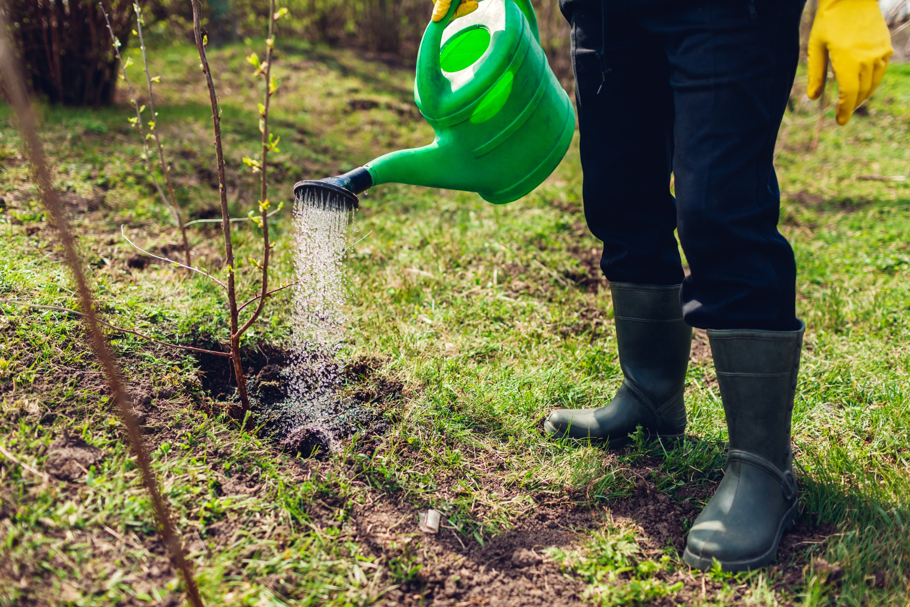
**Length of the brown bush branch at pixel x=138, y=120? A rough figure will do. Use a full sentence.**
From one end to the other, the brown bush branch at pixel x=138, y=120 is roughly 0.7 metres.

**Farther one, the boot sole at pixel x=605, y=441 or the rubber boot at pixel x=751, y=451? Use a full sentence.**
Depth comparison of the boot sole at pixel x=605, y=441 and the rubber boot at pixel x=751, y=451: the farther is the boot sole.

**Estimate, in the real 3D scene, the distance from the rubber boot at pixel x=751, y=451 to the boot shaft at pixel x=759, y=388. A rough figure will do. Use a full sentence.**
The direct distance between the rubber boot at pixel x=751, y=451 and the boot shaft at pixel x=759, y=388 works out to 0.1 metres.

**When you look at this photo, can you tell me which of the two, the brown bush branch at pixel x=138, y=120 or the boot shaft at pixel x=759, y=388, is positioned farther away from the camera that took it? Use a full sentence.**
In terms of distance to the camera, between the brown bush branch at pixel x=138, y=120 and the boot shaft at pixel x=759, y=388 the larger belongs to the brown bush branch.

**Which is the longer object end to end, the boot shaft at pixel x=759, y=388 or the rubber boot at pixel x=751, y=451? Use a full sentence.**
Going by longest dimension, the larger of the boot shaft at pixel x=759, y=388 and the rubber boot at pixel x=751, y=451 is the rubber boot.

